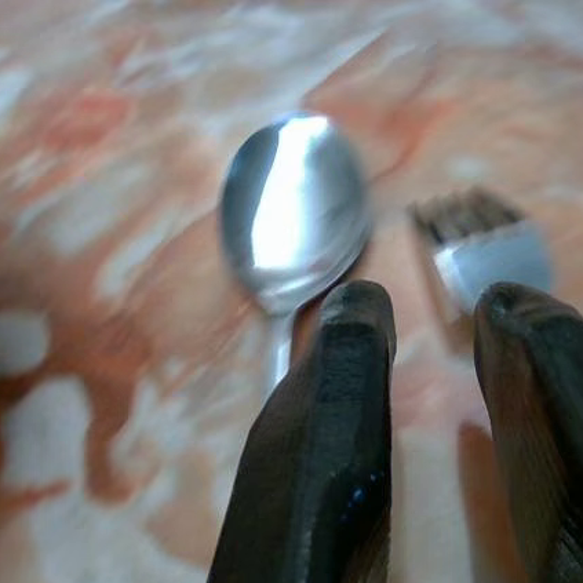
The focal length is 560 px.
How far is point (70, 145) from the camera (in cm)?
20.0
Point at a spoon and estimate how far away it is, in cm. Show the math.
Location: (292, 200)
Edge pixels: (230, 268), (369, 225)
Span in pixels = √((369 - 230)² + (268 - 225)²) = 145 px
Physical span ≈ 3.6 cm
Depth = focal length × physical span / span in pixels = 560 × 3.6 / 145 = 13.9 cm
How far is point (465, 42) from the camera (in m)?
0.212
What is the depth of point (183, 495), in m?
0.114
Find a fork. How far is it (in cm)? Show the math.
Location: (485, 250)
Edge pixels: (429, 265), (538, 229)
Span in pixels = √((538 - 429)² + (265 - 229)²) = 115 px
Physical span ≈ 2.7 cm
Depth = focal length × physical span / span in pixels = 560 × 2.7 / 115 = 13.1 cm
